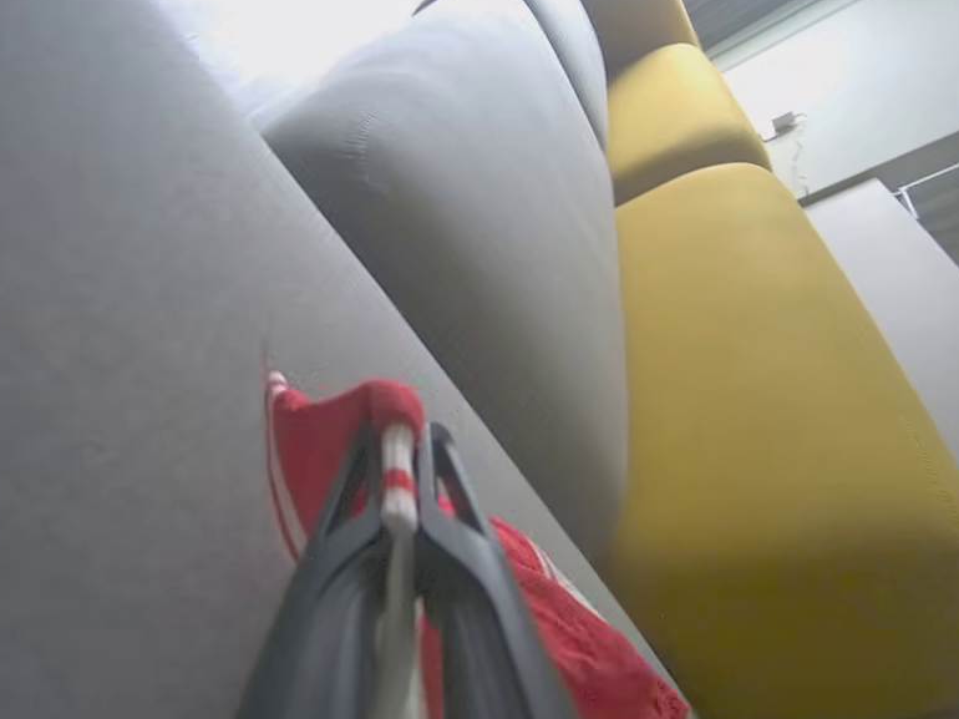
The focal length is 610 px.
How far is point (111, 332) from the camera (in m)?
0.212
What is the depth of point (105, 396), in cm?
20.1
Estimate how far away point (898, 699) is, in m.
0.674
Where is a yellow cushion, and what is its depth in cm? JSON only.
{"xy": [811, 580], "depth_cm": 63.8}
